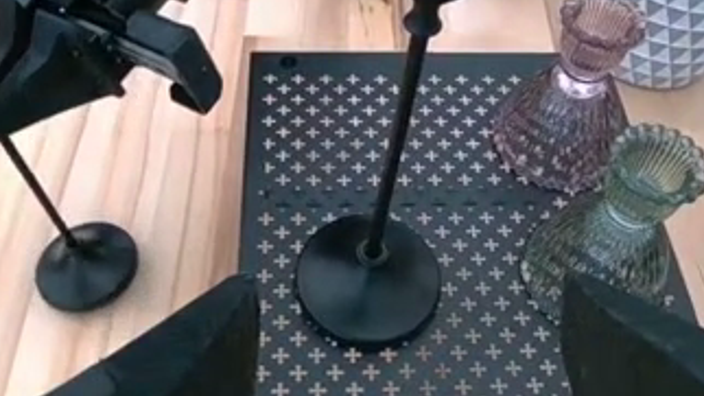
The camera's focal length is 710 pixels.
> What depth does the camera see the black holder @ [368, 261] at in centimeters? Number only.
32.9
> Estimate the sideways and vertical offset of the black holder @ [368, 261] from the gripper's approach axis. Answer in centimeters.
left: 0.3, down: 8.8
